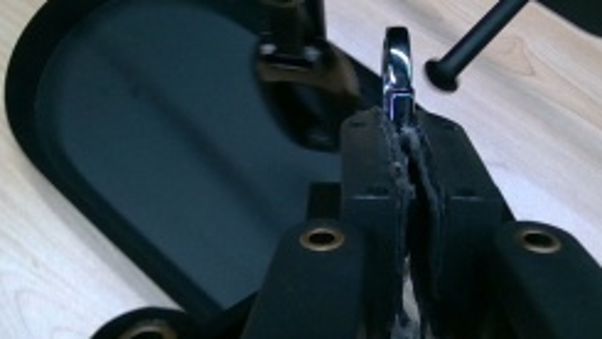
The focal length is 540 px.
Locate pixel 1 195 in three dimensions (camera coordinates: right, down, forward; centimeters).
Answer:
(-16.8, 1.4, 31.9)

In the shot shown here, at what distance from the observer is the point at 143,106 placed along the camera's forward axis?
32.6cm

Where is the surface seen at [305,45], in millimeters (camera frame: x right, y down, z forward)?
(2, -43, 183)

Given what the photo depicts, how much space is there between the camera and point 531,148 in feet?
0.978

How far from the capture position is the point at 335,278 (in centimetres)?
6.6

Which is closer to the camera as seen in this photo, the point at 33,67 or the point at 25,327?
the point at 25,327

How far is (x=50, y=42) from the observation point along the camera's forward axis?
1.107 feet

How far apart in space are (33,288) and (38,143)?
8.0cm

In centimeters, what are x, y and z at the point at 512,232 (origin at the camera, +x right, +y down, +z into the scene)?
(3.0, 0.9, 7.3)

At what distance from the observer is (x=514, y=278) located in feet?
0.217

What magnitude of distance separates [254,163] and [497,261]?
243 mm

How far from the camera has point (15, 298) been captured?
299mm

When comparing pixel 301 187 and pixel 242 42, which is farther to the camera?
pixel 242 42

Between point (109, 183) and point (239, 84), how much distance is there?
9.2 cm

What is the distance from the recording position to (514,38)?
32.2cm

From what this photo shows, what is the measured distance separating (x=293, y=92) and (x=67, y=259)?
174mm

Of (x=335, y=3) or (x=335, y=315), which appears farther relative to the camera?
(x=335, y=3)

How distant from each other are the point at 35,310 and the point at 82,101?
0.391ft

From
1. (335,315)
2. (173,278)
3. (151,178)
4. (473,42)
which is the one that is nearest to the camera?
(335,315)

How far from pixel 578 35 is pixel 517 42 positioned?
4.0cm

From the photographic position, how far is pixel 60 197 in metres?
0.316

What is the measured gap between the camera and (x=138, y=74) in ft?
1.092

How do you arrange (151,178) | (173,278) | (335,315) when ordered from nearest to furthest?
(335,315) → (173,278) → (151,178)
